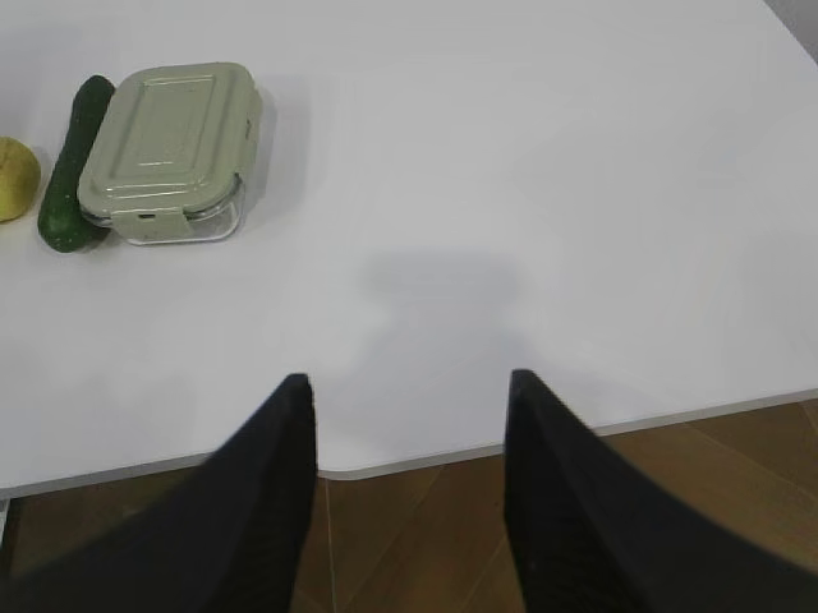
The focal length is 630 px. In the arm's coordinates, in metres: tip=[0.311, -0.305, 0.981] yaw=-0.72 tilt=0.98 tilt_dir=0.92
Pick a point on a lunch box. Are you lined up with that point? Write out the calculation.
Lunch box: pixel (170, 146)
Going straight down, the gripper lands at: (443, 572)
Error right in the picture ≈ -0.165 m
Error up in the picture ≈ 0.253 m
Picture right, in the arm's axes = (cos(yaw), sin(yaw)) = (cos(-0.72), sin(-0.72)) = (0.752, -0.659)
Picture up, in the arm's axes = (-sin(yaw), cos(yaw)) = (0.659, 0.752)
Move = error right × picture right + error up × picture up = -0.165 × (0.752, -0.659) + 0.253 × (0.659, 0.752) = (0.043, 0.299) m
Goal = tip + move = (0.311, -0.305) + (0.043, 0.299) = (0.354, -0.006) m
Distance to move = √(0.043² + 0.299²) = 0.302 m
Lined up (within 0.02 m)? 0.302 ≥ 0.02, so no
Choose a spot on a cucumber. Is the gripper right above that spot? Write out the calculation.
Cucumber: pixel (76, 167)
Going straight down, the gripper lands at: (443, 572)
Error right in the picture ≈ -0.240 m
Error up in the picture ≈ 0.259 m
Picture right, in the arm's axes = (cos(yaw), sin(yaw)) = (cos(-0.72), sin(-0.72)) = (0.752, -0.659)
Picture up, in the arm's axes = (-sin(yaw), cos(yaw)) = (0.659, 0.752)
Move = error right × picture right + error up × picture up = -0.240 × (0.752, -0.659) + 0.259 × (0.659, 0.752) = (-0.010, 0.353) m
Goal = tip + move = (0.311, -0.305) + (-0.010, 0.353) = (0.301, 0.048) m
Distance to move = √((-0.010)² + 0.353²) = 0.353 m
Lined up (within 0.02 m)? 0.353 ≥ 0.02, so no
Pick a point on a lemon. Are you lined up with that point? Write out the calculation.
Lemon: pixel (14, 179)
Going straight down, the gripper lands at: (443, 572)
Error right in the picture ≈ -0.293 m
Error up in the picture ≈ 0.263 m
Picture right, in the arm's axes = (cos(yaw), sin(yaw)) = (cos(-0.72), sin(-0.72)) = (0.752, -0.659)
Picture up, in the arm's axes = (-sin(yaw), cos(yaw)) = (0.659, 0.752)
Move = error right × picture right + error up × picture up = -0.293 × (0.752, -0.659) + 0.263 × (0.659, 0.752) = (-0.047, 0.391) m
Goal = tip + move = (0.311, -0.305) + (-0.047, 0.391) = (0.264, 0.086) m
Distance to move = √((-0.047)² + 0.391²) = 0.394 m
Lined up (within 0.02 m)? 0.394 ≥ 0.02, so no
